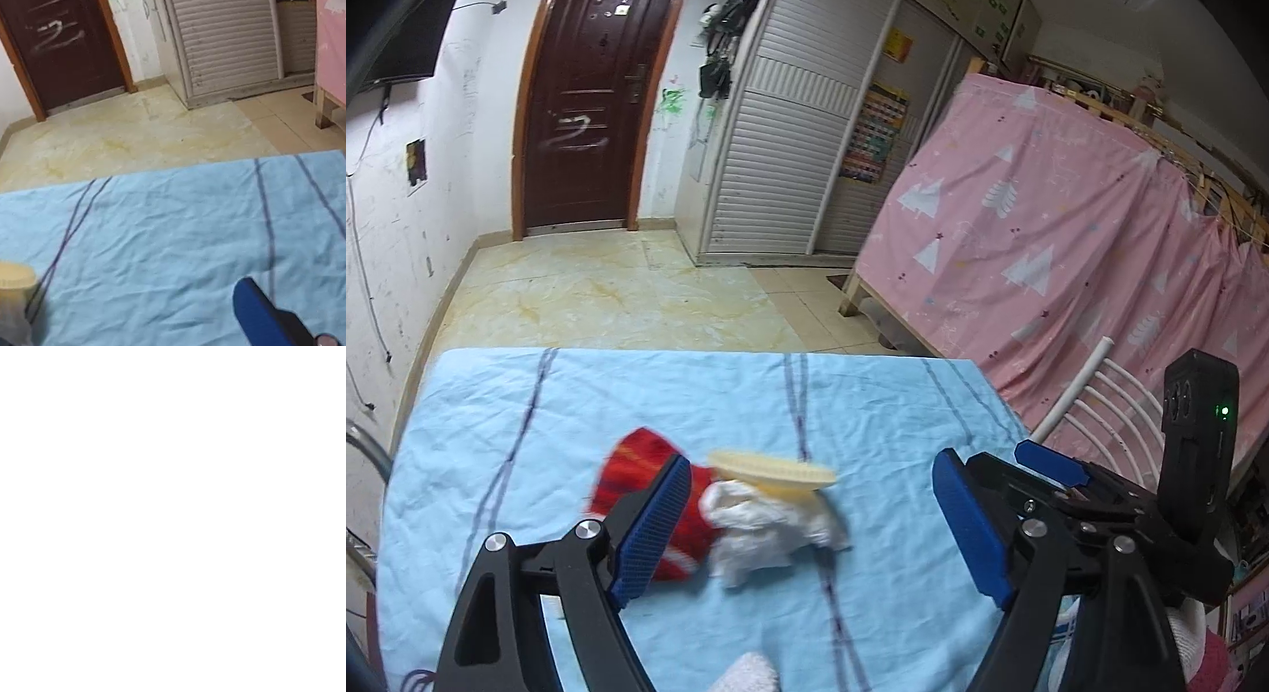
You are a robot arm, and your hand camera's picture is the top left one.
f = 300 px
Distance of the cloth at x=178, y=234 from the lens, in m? ~0.225 m
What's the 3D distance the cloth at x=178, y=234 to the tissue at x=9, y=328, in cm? ~14.2 cm
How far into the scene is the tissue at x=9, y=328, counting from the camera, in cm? ~15.6 cm
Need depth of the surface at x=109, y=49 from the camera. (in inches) ~90.1 in
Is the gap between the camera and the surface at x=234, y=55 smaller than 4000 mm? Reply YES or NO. YES
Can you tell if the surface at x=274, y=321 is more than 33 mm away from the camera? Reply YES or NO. YES
